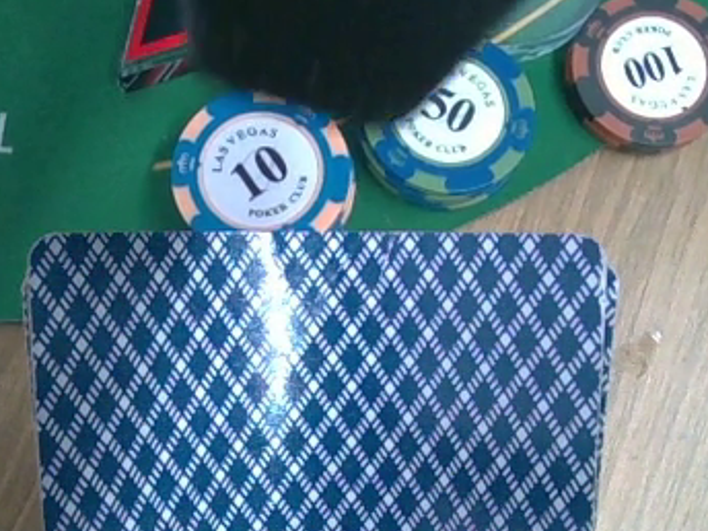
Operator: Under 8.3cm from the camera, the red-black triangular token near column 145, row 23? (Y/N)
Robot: N.
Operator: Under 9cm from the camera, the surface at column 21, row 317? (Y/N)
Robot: N.
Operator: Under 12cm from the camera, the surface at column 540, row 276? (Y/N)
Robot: Y.
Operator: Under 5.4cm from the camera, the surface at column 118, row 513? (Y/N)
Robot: N.
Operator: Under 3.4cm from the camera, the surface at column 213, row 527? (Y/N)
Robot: N.
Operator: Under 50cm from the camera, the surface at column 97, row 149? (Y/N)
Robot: Y.
